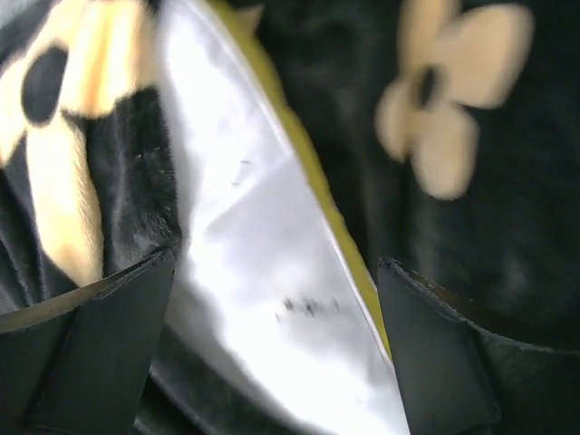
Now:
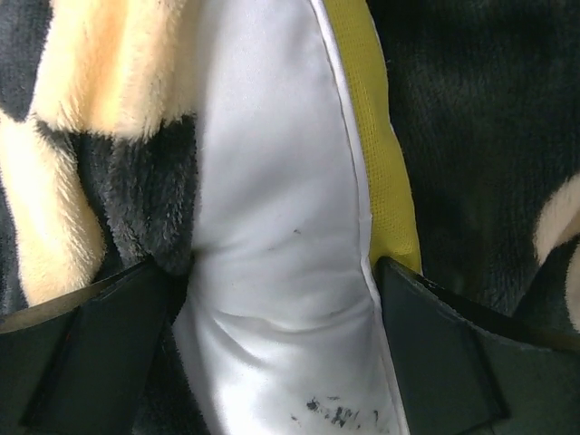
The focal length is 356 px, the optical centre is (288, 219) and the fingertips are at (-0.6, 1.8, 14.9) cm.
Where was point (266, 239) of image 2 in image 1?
[229, 178]
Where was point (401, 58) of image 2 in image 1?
[283, 61]
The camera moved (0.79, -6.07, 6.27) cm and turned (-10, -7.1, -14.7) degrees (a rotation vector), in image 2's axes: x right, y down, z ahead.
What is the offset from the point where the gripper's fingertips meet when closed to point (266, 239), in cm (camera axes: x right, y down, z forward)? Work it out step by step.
In image 1: (229, 178)
Lens distortion: small
Corrected for the turn = (229, 178) rotated by (10, 7.1, 14.7) degrees = (293, 106)
Shift in y = 106 − 239 = -133 px
Pixels from centre = 106 − 219 = -113 px
Depth = (focal length × move down − pixels from centre × move ahead) ÷ shift = (356 × (-6.07) − (-113) × 6.27) ÷ (-133) = (-2160.92 − (-708.51)) ÷ (-133) = -1452.41 ÷ (-133) = 10.9 cm
Right of the camera = (x − centre x) × depth ÷ focal length = (266 − 288) × 10.9 ÷ 356 = -0.7 cm
Down from the camera = (y − centre y) × depth ÷ focal length = (239 − 219) × 10.9 ÷ 356 = 0.6 cm
From the fingertips = (right, down, depth) − fingertips = (-0.7, 0.6, 10.9) − (-0.6, 1.8, 14.9) = (-0.1, -1.2, -4.0) cm
If I closed now, would that point be between the fingertips? no
